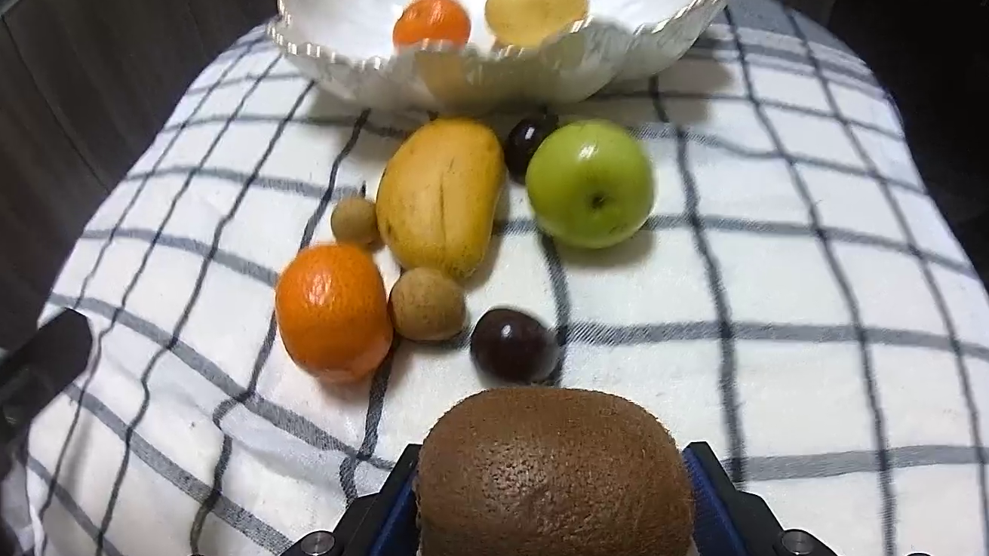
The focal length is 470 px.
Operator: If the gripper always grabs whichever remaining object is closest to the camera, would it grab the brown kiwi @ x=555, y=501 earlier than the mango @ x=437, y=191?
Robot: yes
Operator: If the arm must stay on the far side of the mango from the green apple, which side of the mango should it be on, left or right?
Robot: left
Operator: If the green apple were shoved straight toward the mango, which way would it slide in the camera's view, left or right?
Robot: left
